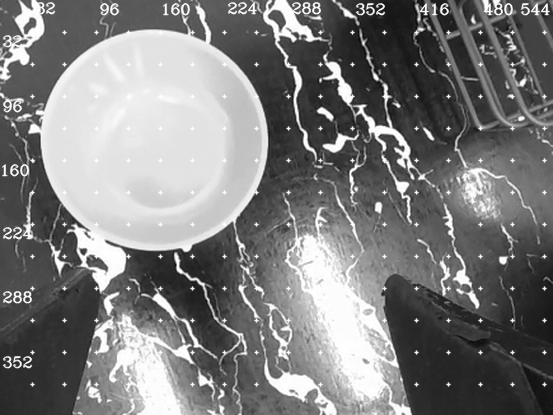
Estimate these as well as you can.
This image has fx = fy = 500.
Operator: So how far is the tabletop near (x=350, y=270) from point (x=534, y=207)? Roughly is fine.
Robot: 0.13m.
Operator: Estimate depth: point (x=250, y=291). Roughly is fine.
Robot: 0.30m.
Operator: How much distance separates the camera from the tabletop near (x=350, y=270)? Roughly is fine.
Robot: 0.31m.
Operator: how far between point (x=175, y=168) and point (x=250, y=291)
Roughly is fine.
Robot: 0.09m.
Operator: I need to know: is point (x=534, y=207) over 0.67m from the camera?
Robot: No.
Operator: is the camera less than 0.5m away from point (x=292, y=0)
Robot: Yes.
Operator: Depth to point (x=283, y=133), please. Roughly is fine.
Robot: 0.31m.
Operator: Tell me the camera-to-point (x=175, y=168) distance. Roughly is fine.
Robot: 0.29m.
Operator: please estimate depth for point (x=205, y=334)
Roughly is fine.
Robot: 0.29m.
